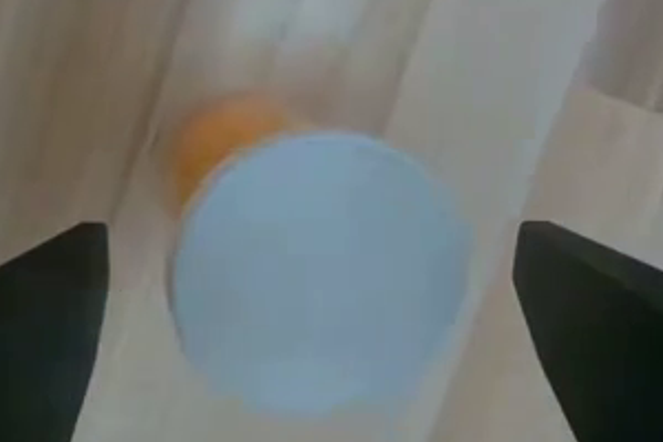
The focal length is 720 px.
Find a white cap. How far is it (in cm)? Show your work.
Position in the image: (314, 266)
Opposite edges: (252, 402), (382, 143)
Apparent size = sqrt((382 - 252)^2 + (402 - 143)^2) = 290 px
Real size: about 4.3 cm
Depth = focal length * real size / apparent size = 720 * 4.3 / 290 = 10.7 cm
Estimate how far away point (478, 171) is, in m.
0.179
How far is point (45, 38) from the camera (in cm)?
15.5
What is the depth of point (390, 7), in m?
0.168
